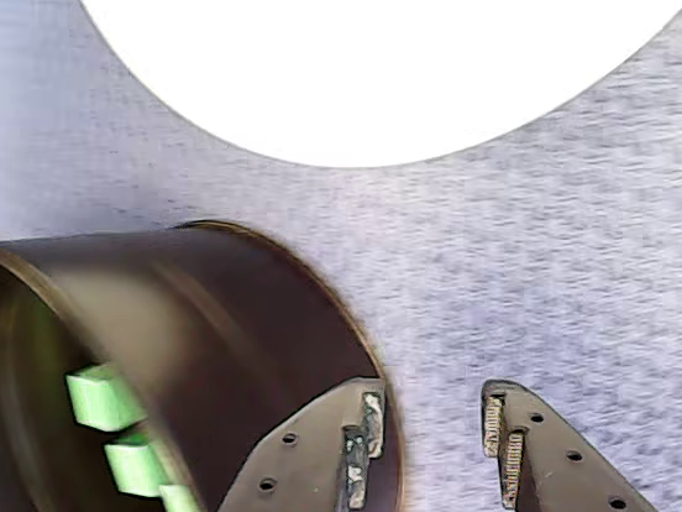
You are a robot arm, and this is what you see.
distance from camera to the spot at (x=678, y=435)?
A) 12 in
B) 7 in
B
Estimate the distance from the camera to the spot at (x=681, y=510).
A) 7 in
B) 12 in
A
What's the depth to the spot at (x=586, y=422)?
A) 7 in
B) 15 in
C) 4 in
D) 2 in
A
